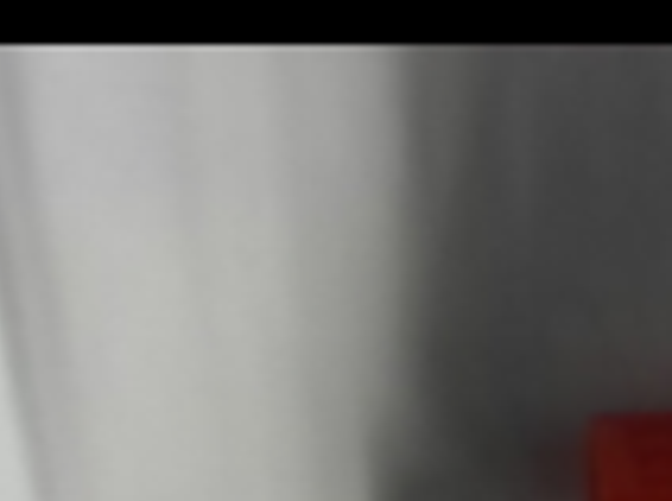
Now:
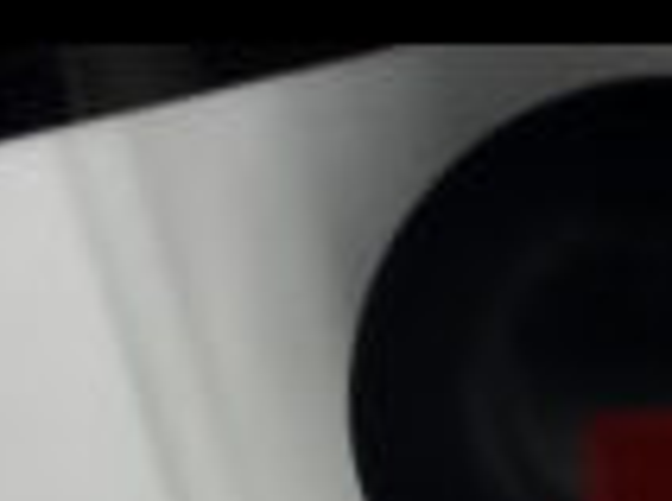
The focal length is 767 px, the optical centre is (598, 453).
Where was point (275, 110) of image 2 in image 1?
out of view
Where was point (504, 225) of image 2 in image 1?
out of view
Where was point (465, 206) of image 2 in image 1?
out of view
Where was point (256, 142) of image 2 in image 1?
out of view
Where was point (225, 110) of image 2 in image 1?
out of view
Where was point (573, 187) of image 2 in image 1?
out of view
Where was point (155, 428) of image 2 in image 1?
out of view
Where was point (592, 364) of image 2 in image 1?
out of view
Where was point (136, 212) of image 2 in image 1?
out of view
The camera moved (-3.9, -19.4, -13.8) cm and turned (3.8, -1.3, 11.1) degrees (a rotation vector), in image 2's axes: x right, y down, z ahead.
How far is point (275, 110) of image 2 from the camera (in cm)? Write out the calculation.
In image 1: out of view, so can't triangulate
Estimated depth ≈ 24.9 cm
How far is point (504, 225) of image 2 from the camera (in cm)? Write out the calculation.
In image 1: out of view, so can't triangulate
Estimated depth ≈ 24.7 cm
